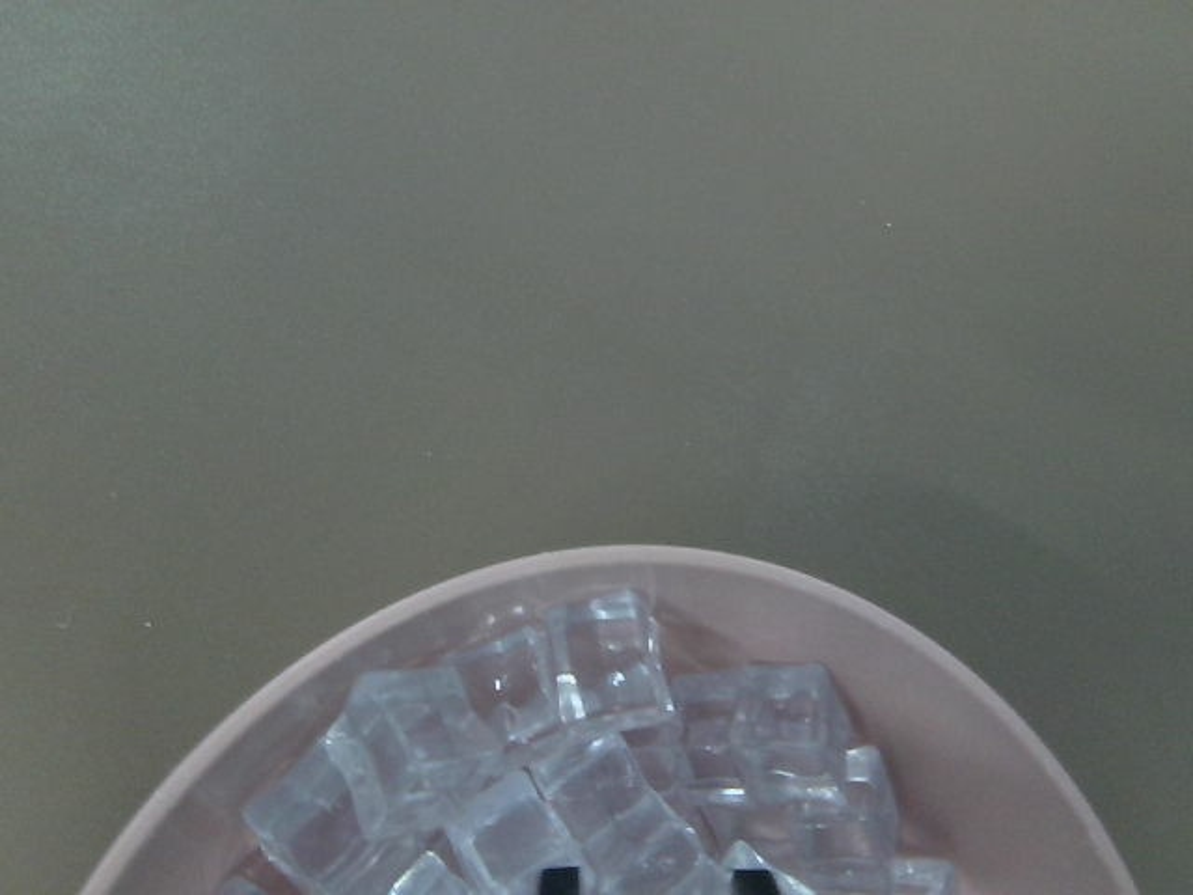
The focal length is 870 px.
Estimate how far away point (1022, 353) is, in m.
0.33
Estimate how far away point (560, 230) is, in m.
0.29
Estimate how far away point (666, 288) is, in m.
0.30
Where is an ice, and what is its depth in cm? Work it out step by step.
Pixel: (610, 681)
Endpoints: (595, 600), (620, 728)
Size in the image = √((620 - 595)² + (728 - 600)²) = 130 px
Real size ≈ 2.8 cm
Depth = focal length · real size / size in the image = 870 · 2.8 / 130 = 18.7 cm
